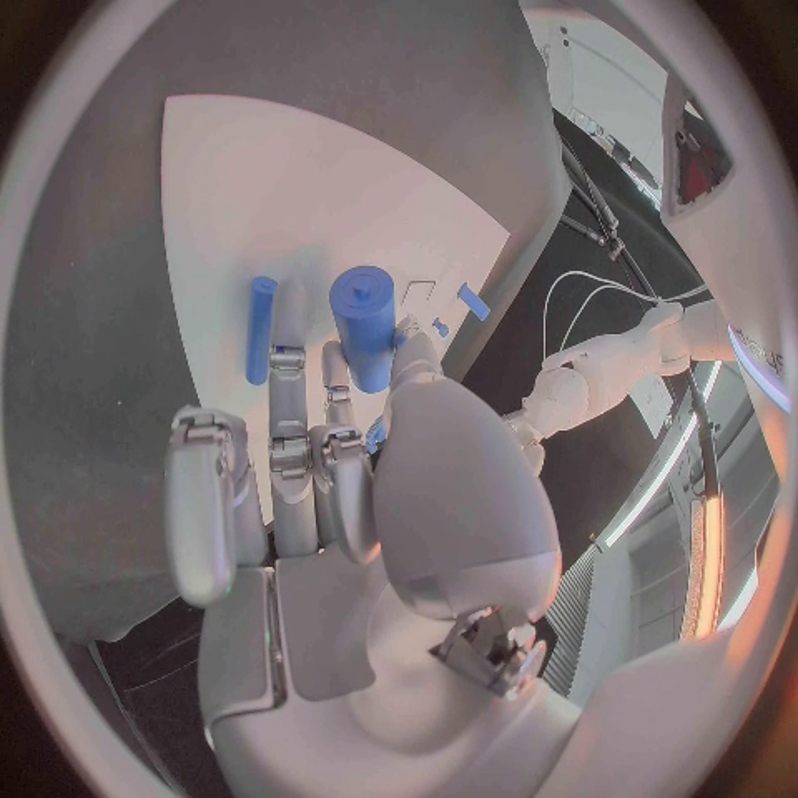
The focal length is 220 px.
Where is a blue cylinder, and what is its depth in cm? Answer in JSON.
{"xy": [261, 291], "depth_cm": 9.0}
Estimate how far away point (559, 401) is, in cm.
31.1
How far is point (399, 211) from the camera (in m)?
0.131
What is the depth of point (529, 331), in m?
0.648
